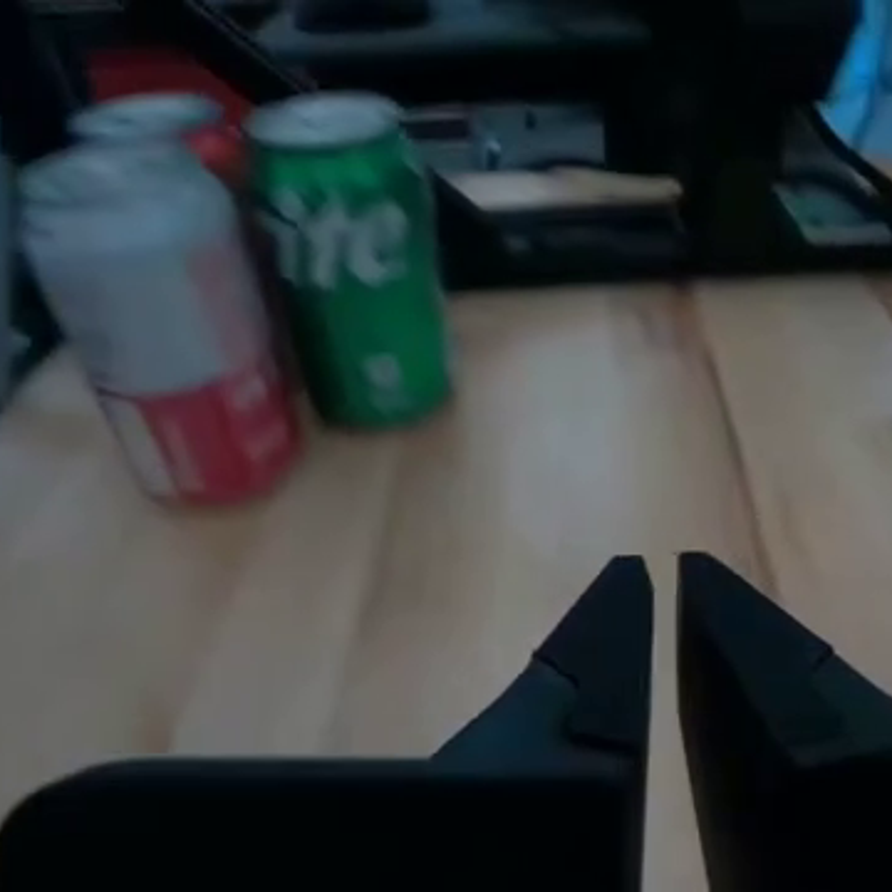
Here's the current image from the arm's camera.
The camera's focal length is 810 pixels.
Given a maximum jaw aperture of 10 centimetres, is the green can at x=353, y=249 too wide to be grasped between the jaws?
No
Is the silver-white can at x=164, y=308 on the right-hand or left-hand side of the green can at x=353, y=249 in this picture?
Left
